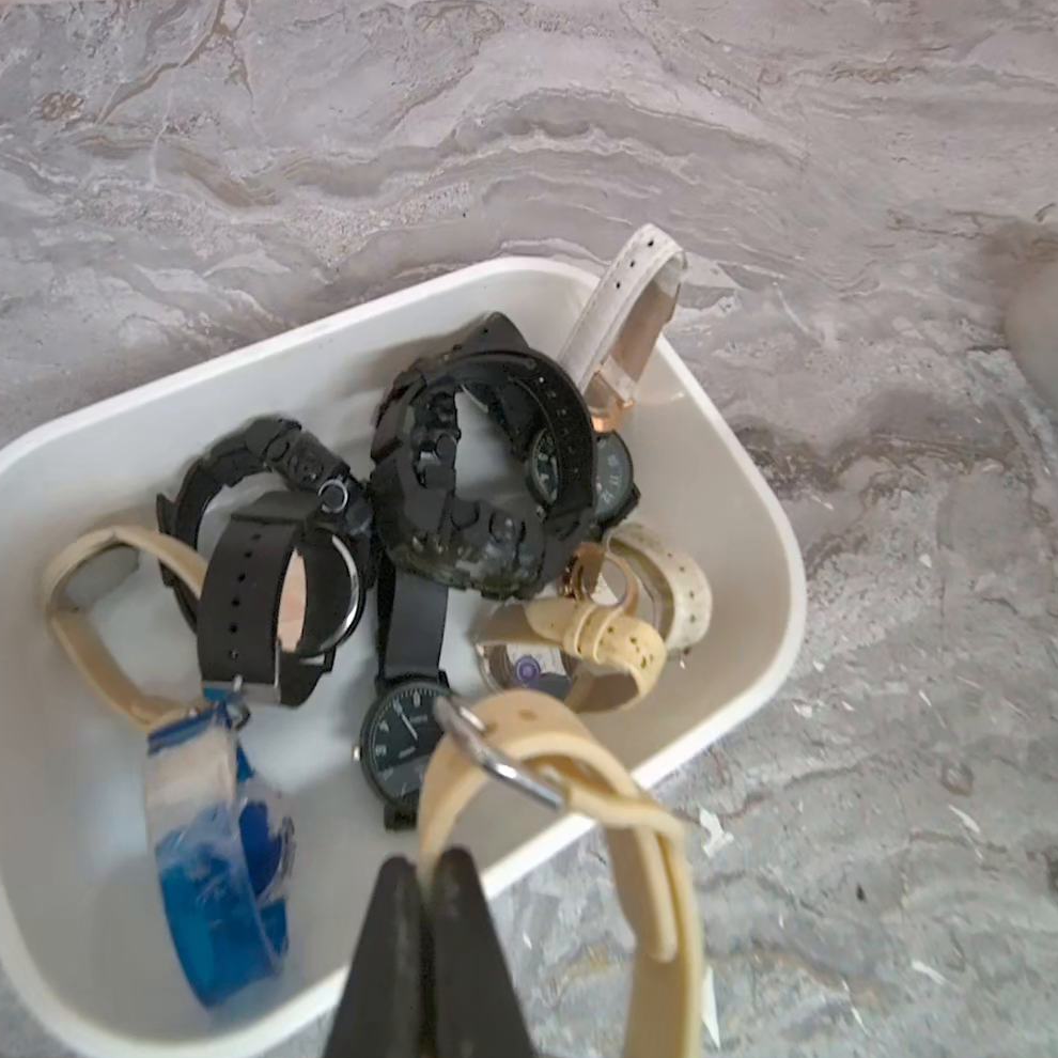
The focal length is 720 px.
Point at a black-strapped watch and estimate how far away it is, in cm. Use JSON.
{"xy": [499, 553], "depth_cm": 21.2}
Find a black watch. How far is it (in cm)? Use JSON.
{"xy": [264, 641], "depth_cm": 18.1}
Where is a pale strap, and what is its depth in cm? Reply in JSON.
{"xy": [627, 820], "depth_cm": 9.3}
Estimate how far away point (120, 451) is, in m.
0.220
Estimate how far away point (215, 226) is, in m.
0.323
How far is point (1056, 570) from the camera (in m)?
0.316
